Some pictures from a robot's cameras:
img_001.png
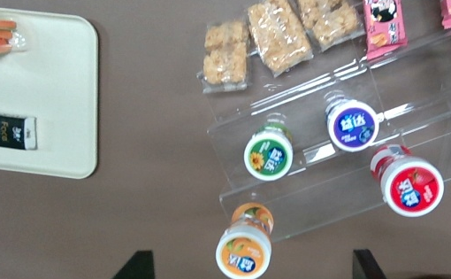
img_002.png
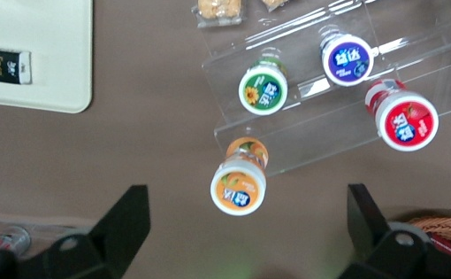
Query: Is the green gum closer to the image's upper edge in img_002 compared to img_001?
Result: Yes.
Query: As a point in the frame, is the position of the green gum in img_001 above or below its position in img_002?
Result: Below.
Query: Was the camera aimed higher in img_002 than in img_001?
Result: No.
